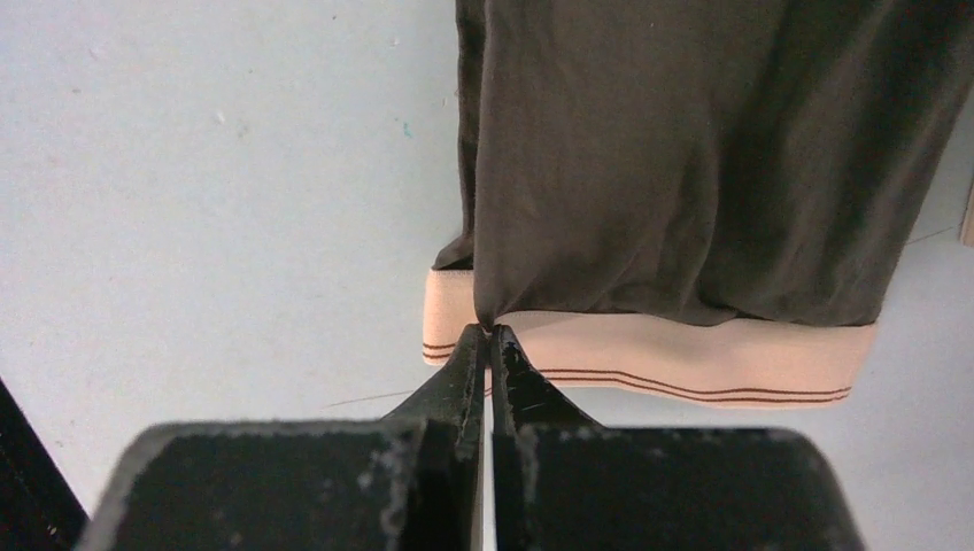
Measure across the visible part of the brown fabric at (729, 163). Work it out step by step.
Actual span ≈ 14.4 cm
Endpoints: (461, 163), (936, 163)
Span in pixels = 936 - 461 = 475 px
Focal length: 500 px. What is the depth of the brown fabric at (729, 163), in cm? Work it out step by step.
Distance = focal length · actual span / span in pixels = 500 · 14.4 / 475 = 15.2 cm
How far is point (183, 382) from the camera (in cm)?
16.6
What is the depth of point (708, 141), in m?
0.145
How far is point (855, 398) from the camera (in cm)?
20.1
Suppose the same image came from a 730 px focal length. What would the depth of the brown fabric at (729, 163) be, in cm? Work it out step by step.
Distance = focal length · actual span / span in pixels = 730 · 14.4 / 475 = 22.1 cm
